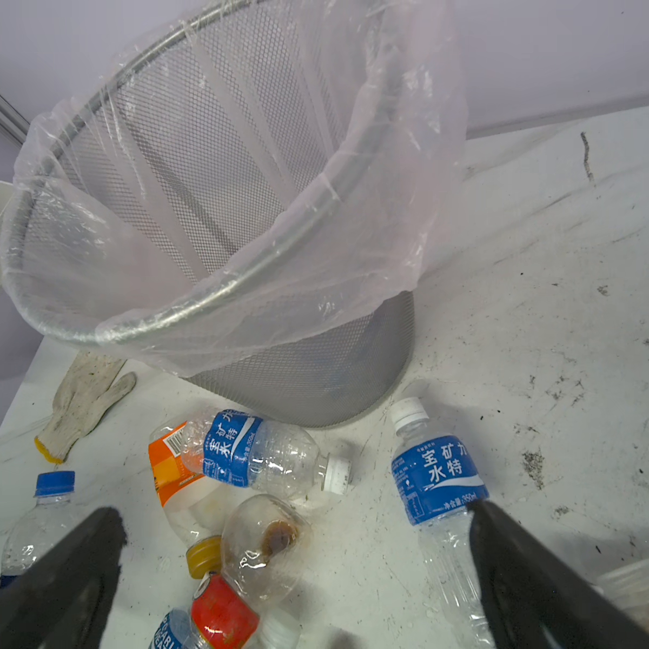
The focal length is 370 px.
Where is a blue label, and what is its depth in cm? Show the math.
Location: (438, 481)
Endpoints: (399, 491), (473, 463)
Apparent size = sqrt((473 - 399)^2 + (491 - 463)^2) = 79 px
Physical size ≈ 6.0 cm
Depth = focal length * physical size / apparent size = 370 * 6.0 / 79 = 28.1 cm
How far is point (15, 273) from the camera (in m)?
0.212
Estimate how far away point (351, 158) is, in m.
0.146
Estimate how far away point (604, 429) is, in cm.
29.9
